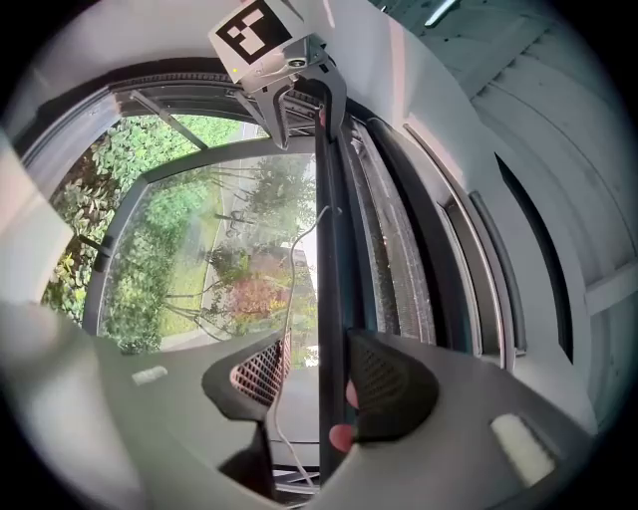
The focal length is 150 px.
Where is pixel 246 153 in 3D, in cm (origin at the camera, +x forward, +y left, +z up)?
(37.4, 20.5, 29.6)

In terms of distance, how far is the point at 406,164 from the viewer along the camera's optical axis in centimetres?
22.5

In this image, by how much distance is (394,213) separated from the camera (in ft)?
0.621

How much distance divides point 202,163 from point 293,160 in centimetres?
30.2

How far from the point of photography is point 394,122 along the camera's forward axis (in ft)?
1.064

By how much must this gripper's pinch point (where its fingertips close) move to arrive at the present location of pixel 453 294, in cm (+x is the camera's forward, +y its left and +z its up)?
(3.4, -16.7, 0.6)

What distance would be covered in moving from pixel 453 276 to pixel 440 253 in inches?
1.29

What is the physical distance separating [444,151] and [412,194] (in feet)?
1.434

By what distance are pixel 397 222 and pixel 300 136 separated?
14.04 inches

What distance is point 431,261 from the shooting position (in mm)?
165

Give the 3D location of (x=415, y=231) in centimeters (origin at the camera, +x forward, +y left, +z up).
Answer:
(18.6, -13.4, 3.2)

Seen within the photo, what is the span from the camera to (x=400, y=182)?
221mm

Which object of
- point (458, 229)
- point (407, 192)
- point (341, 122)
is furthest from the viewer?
point (458, 229)

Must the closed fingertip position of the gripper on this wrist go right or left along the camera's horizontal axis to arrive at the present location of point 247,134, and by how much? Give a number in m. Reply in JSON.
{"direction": "left", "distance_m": 0.193}

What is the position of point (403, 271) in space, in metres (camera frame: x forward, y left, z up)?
(0.162, -0.100, -0.019)

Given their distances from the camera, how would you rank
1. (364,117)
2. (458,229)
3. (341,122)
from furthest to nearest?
(458,229) → (364,117) → (341,122)

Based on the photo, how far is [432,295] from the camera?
0.154 metres

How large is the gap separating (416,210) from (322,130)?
0.175 meters

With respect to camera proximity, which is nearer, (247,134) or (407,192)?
(407,192)

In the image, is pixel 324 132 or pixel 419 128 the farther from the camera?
pixel 419 128

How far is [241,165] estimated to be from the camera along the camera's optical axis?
38.1cm

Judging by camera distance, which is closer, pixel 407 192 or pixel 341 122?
pixel 341 122

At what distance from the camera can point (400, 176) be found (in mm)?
224

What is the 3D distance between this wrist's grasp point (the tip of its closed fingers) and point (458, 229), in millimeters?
908

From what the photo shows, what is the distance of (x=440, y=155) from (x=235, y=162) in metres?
0.687

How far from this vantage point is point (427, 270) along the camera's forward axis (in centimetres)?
16.5
